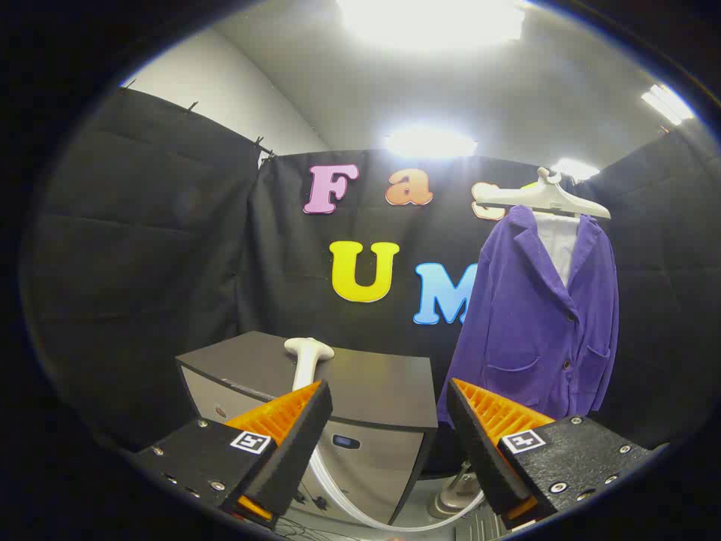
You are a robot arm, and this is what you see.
Estimate the camera's range to point column 348, row 415. (in cm) Roughly is fine. 31 cm
Tell me by how much point column 427, row 306 is farther from the camera than point column 478, row 294. (in cm) Roughly is fine. 56 cm
So how far away from us is point column 575, row 369 in this picture (cm)? Roughly is fine. 32 cm
